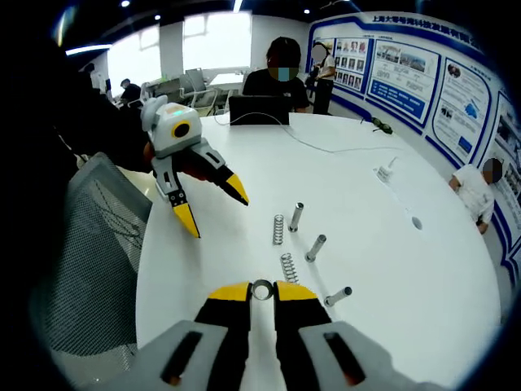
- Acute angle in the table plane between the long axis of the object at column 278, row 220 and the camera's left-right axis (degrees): 82°
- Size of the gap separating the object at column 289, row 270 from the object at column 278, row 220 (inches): 0.7 inches
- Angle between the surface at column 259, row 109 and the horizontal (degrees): 77°
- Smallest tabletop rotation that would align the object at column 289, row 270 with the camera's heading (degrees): 13°
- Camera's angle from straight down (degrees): 46°
